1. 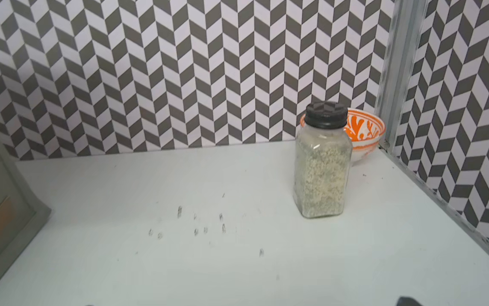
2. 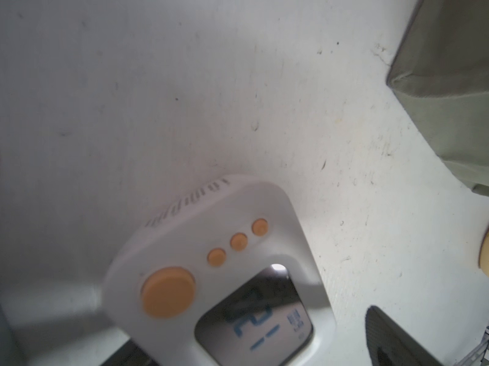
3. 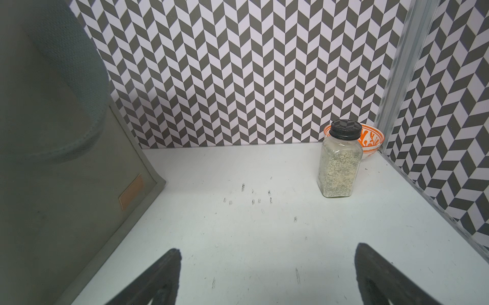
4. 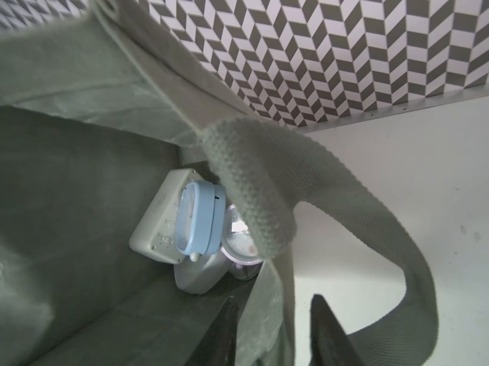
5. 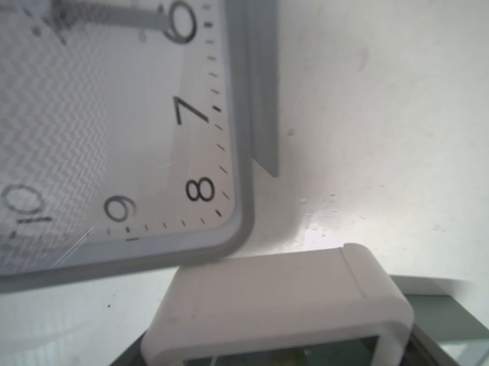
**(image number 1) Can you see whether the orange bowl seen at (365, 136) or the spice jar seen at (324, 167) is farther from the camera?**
The orange bowl.

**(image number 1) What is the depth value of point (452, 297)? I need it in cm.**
About 26.9cm.

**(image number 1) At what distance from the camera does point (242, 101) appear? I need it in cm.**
About 51.0cm.

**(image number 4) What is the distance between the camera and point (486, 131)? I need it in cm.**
About 26.5cm.

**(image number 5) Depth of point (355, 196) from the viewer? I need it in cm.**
About 12.8cm.

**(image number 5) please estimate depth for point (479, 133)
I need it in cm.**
About 12.2cm.

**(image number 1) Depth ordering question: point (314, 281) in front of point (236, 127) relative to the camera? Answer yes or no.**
Yes.

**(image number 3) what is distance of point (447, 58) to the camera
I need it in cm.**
About 30.4cm.

